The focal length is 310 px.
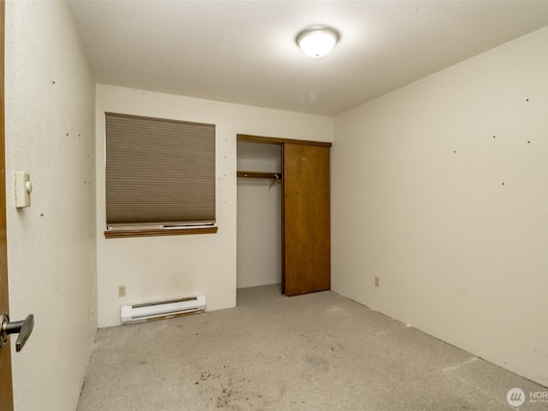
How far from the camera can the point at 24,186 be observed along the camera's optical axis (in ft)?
3.33

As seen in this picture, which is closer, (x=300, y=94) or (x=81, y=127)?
(x=81, y=127)

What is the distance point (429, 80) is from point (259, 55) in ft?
5.24

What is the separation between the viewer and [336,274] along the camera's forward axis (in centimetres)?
417

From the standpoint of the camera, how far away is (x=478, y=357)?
7.83ft

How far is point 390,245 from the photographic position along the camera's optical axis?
3.26 meters

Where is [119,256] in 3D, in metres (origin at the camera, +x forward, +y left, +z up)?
(3.20, 1.57, -0.52)

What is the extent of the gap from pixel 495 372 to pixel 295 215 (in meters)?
2.52

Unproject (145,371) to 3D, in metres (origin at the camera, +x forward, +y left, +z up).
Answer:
(2.31, 0.94, -1.23)

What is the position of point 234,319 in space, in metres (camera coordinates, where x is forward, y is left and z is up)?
(3.28, 0.41, -1.21)

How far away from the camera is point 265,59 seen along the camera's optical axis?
251 cm

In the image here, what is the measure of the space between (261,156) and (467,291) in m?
3.10

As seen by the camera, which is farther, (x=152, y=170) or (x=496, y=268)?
(x=152, y=170)

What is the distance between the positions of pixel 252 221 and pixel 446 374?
3011 mm

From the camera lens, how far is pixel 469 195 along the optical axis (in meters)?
2.46

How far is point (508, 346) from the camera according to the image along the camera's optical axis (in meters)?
2.20

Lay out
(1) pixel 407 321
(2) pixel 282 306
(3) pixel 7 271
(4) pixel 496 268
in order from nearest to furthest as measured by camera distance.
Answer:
1. (3) pixel 7 271
2. (4) pixel 496 268
3. (1) pixel 407 321
4. (2) pixel 282 306

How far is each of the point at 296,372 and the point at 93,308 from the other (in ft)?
6.21

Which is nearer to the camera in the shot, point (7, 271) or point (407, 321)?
point (7, 271)

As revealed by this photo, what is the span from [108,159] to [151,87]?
85 centimetres

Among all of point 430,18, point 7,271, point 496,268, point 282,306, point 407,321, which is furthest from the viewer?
point 282,306

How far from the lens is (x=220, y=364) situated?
93.5 inches

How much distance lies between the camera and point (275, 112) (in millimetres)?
3932
